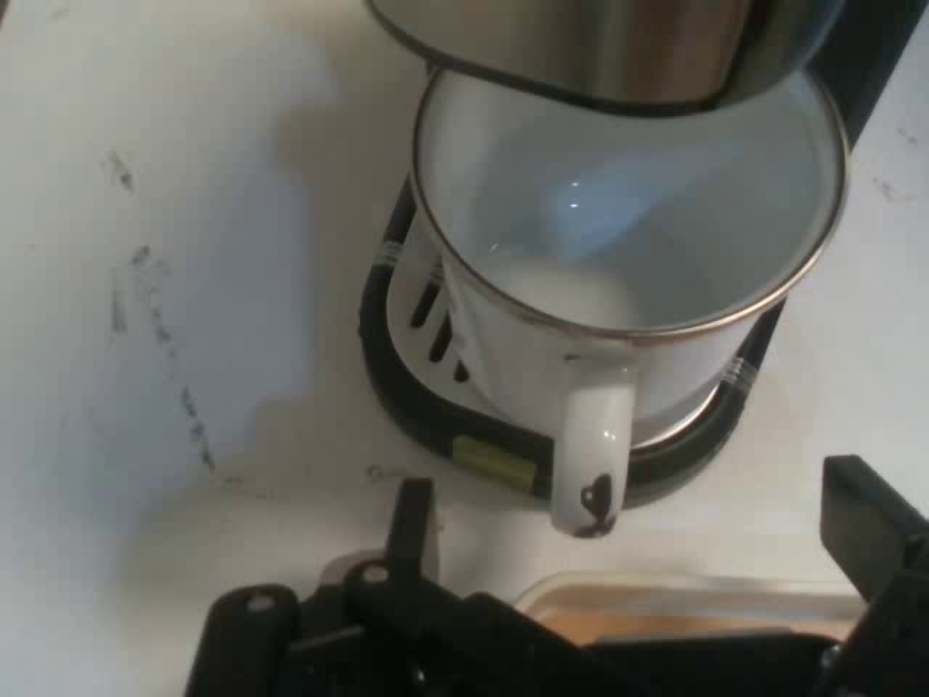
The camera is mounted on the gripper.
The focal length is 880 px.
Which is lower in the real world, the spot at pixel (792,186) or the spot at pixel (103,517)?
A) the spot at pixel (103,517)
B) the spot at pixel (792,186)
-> A)
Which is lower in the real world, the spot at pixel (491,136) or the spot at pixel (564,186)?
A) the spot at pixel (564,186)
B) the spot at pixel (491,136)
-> A)
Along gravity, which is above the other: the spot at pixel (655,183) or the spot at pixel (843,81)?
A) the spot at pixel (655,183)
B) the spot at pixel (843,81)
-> B)
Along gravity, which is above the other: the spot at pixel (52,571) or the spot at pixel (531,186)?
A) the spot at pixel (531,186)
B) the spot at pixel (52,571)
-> A)
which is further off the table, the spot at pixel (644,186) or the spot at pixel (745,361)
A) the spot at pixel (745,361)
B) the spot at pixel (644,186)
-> B)
